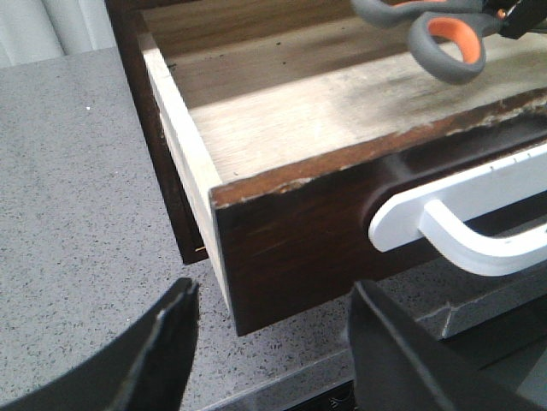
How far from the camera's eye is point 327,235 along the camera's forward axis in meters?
0.150

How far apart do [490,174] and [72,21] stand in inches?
27.45

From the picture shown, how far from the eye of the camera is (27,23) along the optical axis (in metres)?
0.636

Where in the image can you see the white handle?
(461,218)

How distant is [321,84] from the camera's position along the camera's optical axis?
313 mm

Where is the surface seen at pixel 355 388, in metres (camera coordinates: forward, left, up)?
(0.107, -0.021, -0.050)

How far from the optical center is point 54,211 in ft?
1.328

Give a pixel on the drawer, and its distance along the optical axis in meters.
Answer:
(291, 232), 0.141 meters

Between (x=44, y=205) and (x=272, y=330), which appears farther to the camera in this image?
(x=44, y=205)

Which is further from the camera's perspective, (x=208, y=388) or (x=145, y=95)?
(x=208, y=388)

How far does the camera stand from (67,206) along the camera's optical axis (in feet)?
1.342

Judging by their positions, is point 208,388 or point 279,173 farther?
point 208,388

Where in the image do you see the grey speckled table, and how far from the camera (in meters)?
[78, 215], 0.399 meters

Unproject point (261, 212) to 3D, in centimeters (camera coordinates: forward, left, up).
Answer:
(12.9, 0.4, -0.7)

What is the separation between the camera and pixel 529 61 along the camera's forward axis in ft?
1.053

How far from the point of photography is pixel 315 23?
1.177 feet

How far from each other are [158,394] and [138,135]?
0.453 metres

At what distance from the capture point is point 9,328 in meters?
0.311

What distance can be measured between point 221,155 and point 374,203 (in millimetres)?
137

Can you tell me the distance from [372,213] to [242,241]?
0.050 meters
